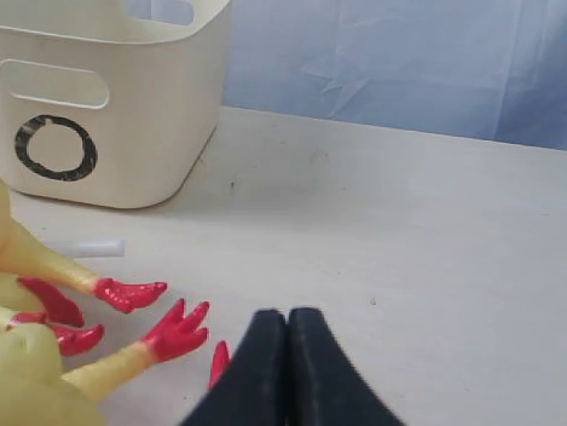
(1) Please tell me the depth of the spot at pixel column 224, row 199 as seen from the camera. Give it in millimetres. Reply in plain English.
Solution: From the lens, the spot at pixel column 224, row 199 is about 526 mm away.
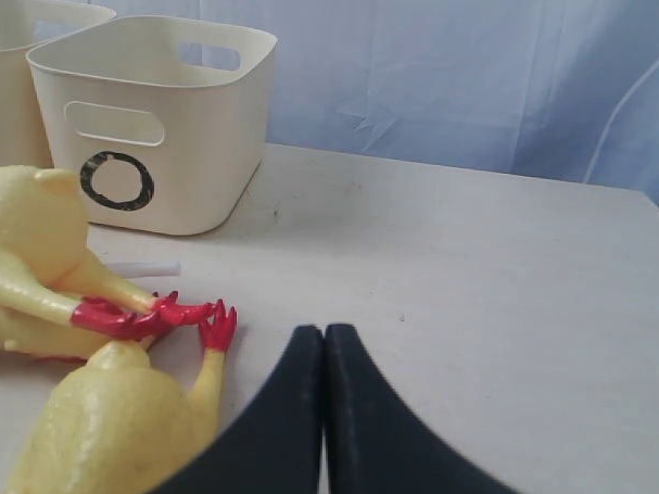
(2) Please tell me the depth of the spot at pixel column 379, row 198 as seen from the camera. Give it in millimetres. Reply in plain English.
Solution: From the lens, the spot at pixel column 379, row 198 is about 601 mm away.
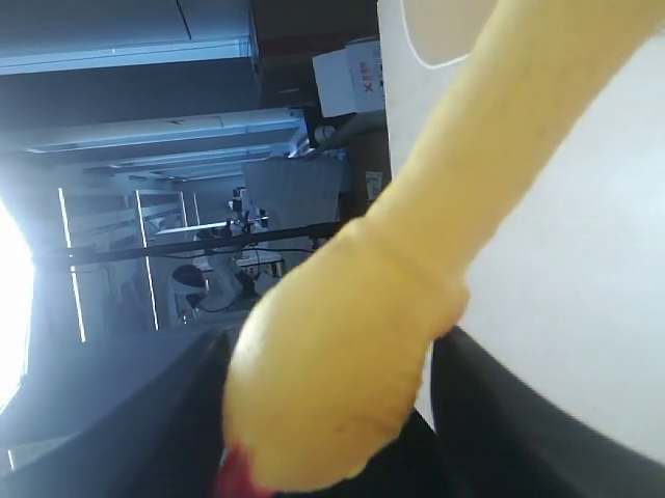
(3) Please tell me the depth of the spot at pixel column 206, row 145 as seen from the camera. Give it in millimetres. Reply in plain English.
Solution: From the lens, the spot at pixel column 206, row 145 is about 4643 mm away.
